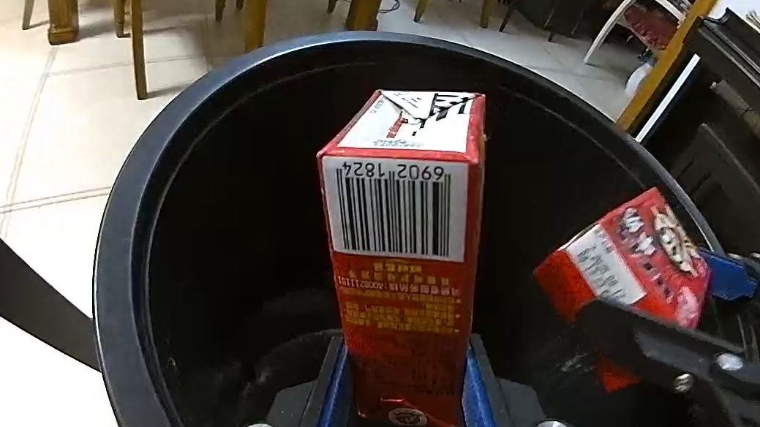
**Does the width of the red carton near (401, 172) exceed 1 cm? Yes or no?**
Yes

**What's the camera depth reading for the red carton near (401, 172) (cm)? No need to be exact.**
Depth: 8 cm.

